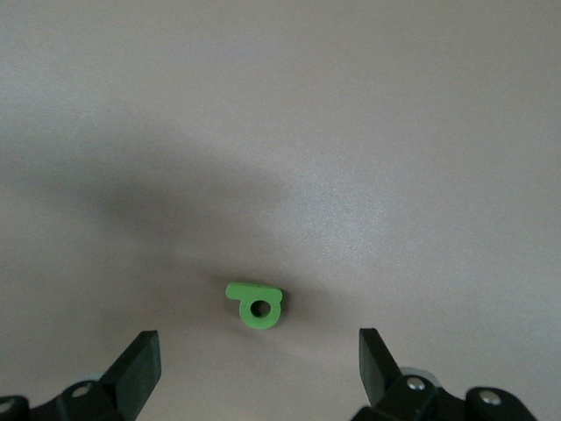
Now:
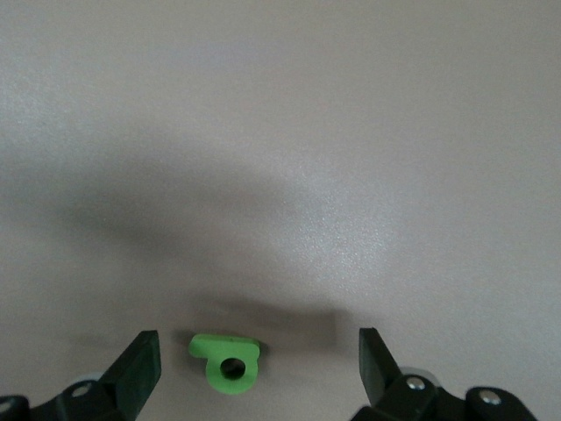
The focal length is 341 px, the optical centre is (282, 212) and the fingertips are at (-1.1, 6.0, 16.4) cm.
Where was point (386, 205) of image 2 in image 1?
[380, 197]
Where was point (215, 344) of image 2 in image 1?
[246, 289]
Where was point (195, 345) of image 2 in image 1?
[231, 289]
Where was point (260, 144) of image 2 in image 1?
[262, 140]
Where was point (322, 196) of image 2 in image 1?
[321, 188]
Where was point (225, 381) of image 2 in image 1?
[254, 318]
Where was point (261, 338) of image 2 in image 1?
[283, 287]
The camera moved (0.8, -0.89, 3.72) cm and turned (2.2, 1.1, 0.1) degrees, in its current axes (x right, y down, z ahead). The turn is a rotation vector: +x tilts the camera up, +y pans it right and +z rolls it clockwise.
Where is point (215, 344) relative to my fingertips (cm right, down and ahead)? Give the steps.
In image 1: (246, 289)
Lens distortion: small
Corrected for the turn = (246, 289) rotated by (-2.2, -1.1, -0.1) degrees = (239, 303)
Parallax in y = 303 − 344 = -41 px
Pixels from centre = 303 − 212 = 91 px
Depth = (focal length × move down − pixels from centre × move ahead) ÷ parallax = (341 × (-0.89) − 91 × 3.72) ÷ (-41) = (-303.49 − 338.52) ÷ (-41) = -642.01 ÷ (-41) = 15.7 cm
Right of the camera = (x − centre x) × depth ÷ focal length = (215 − 282) × 15.7 ÷ 341 = -3.1 cm
Down from the camera = (y − centre y) × depth ÷ focal length = (344 − 212) × 15.7 ÷ 341 = 6.1 cm
Offset = (right, down, depth) − fingertips = (-3.1, 6.1, 15.7) − (-1.1, 6.0, 16.4) = (-2.0, 0.1, -0.7) cm
Between the fingers? maybe
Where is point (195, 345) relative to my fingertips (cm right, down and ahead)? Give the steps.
In image 1: (231, 289)
Lens distortion: small
Corrected for the turn = (231, 289) rotated by (-2.2, -1.1, -0.1) degrees = (224, 303)
Parallax in y = 303 − 345 = -42 px
Pixels from centre = 303 − 212 = 91 px
Depth = (focal length × move down − pixels from centre × move ahead) ÷ parallax = (341 × (-0.89) − 91 × 3.72) ÷ (-42) = (-303.49 − 338.52) ÷ (-42) = -642.01 ÷ (-42) = 15.3 cm
Right of the camera = (x − centre x) × depth ÷ focal length = (195 − 282) × 15.3 ÷ 341 = -3.9 cm
Down from the camera = (y − centre y) × depth ÷ focal length = (345 − 212) × 15.3 ÷ 341 = 6.0 cm
Offset = (right, down, depth) − fingertips = (-3.9, 6.0, 15.3) − (-1.1, 6.0, 16.4) = (-2.8, 0.0, -1.1) cm
Between the fingers? maybe
